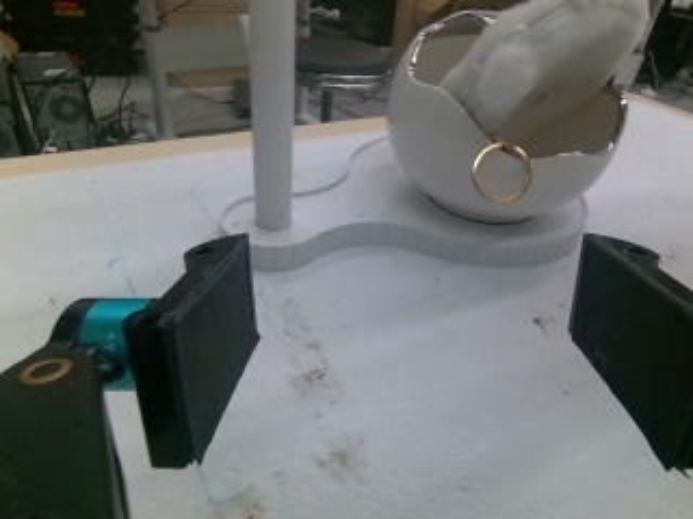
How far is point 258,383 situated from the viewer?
0.633 feet

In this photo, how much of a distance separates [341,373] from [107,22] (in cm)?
258.6

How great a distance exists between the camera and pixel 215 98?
7.572ft

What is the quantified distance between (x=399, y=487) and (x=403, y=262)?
133mm

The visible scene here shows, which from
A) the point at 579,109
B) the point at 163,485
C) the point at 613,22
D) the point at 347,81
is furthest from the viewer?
the point at 347,81

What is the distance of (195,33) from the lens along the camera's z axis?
65.18 inches

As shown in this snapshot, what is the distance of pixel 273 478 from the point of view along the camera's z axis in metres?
0.161

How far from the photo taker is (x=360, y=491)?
160mm

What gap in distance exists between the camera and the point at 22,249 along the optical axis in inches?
9.87

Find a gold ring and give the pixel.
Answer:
[501, 169]

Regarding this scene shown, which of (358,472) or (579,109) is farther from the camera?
(579,109)

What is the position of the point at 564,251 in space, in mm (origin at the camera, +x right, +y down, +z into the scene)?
(136, -5, 285)

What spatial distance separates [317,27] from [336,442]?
7.438 ft

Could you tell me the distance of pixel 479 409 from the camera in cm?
19.0

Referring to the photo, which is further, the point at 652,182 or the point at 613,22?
the point at 652,182

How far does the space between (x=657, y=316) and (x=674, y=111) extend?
0.668 metres

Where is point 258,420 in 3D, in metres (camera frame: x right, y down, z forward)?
(-0.033, 0.061, 0.179)

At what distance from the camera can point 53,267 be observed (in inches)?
9.50
